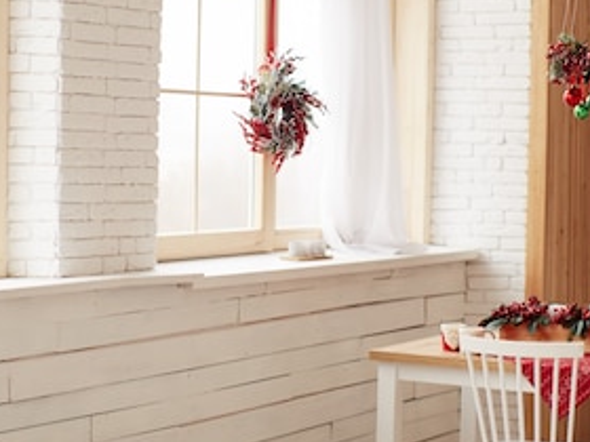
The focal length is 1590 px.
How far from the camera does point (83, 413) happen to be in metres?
5.99

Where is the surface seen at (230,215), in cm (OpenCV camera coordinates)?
(-31, -3, 762)

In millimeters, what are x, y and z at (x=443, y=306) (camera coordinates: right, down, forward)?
(792, 455, 8534)

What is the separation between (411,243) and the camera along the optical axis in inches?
338

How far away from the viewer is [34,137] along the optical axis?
19.9 feet

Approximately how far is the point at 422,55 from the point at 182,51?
2013 mm

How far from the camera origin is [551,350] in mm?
5840

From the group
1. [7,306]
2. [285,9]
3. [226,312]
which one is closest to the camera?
[7,306]

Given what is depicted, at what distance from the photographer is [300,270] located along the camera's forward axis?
282 inches

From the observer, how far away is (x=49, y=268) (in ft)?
19.8

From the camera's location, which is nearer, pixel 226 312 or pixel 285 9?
pixel 226 312

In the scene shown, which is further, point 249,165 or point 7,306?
point 249,165

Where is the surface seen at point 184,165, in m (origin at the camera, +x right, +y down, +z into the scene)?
(-0.50, -0.25, 7.27)

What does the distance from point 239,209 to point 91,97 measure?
5.45 feet

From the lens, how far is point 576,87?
6.33 meters

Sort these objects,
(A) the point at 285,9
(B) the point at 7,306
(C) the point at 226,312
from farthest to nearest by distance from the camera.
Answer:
(A) the point at 285,9 → (C) the point at 226,312 → (B) the point at 7,306

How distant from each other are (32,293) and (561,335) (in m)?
2.19

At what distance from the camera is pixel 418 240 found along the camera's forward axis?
891cm

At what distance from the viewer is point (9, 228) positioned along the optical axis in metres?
6.12

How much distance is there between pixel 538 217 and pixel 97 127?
10.8 ft

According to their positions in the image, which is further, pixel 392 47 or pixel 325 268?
pixel 392 47

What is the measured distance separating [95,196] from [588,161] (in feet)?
12.9

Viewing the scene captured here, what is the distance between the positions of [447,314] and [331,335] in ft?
3.95
